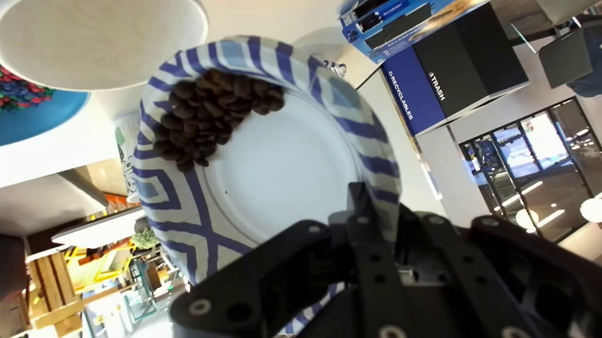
How far back from the lens is the point at (57,268)? Tell me briefly. Answer: Its depth is about 2.76 metres.
Is it the point at (47,14) or the point at (388,178) that's closer to the camera? Tell me briefly. Answer: The point at (388,178) sits closer.
Camera distance of the plate at (291,165)? Tell me briefly. Answer: The depth is 0.20 metres.
depth of the point at (330,80)
Tell me briefly. Answer: That's 0.13 metres.
What is the depth value of the point at (521,194)? Tell me briefly. Answer: Depth: 3.87 metres.
How far off is the point at (11,314) from whoever took this picture? Tell me briefly. Answer: It's roughly 2.41 metres from the lens.
Find out if the point at (368,80) is farther than 5 metres from the camera
Reply YES or NO. Answer: NO.
